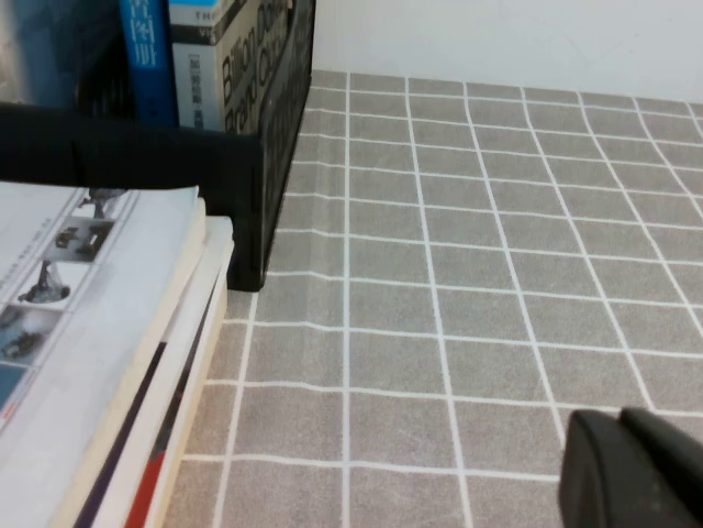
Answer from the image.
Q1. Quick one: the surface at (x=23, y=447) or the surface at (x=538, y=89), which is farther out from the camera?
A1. The surface at (x=538, y=89).

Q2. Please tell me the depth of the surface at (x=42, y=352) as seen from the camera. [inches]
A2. 9.1 in.

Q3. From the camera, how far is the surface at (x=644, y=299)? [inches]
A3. 14.9 in.

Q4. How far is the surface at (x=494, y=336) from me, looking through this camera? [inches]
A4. 13.5 in.

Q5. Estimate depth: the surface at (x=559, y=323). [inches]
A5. 14.0 in.

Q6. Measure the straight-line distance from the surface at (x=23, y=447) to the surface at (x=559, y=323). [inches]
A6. 10.3 in.

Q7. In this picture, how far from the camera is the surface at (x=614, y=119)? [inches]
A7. 21.6 in.

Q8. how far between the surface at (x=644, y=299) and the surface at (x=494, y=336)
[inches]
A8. 3.9 in.

